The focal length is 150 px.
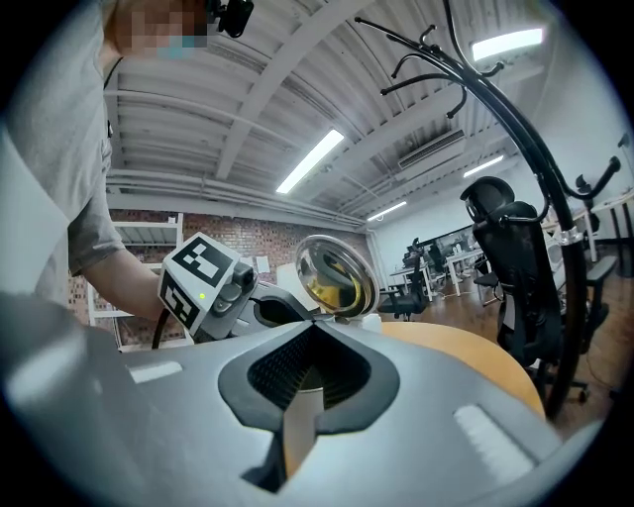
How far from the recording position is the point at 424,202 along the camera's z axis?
395.0 centimetres

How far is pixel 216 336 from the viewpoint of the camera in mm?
120

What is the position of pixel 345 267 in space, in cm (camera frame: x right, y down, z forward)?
(3.4, 2.2, 16.7)

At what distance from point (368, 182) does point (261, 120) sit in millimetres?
2739

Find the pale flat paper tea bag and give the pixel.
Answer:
(296, 436)

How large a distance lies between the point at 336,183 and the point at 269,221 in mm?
1669

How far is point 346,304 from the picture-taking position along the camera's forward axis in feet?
0.622

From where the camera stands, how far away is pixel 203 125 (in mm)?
1246

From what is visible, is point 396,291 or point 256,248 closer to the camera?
point 396,291

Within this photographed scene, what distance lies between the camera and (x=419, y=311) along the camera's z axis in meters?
1.432

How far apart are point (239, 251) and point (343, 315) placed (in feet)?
8.197

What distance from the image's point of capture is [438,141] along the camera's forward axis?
1.901m

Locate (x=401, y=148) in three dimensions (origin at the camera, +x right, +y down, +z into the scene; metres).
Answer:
(1.656, -1.931, 2.344)

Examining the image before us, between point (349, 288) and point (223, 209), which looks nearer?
point (349, 288)

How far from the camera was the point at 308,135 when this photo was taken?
6.142 ft

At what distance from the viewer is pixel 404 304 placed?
1.519 meters

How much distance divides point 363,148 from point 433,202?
3.236 meters

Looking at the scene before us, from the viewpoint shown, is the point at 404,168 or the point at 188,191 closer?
the point at 188,191
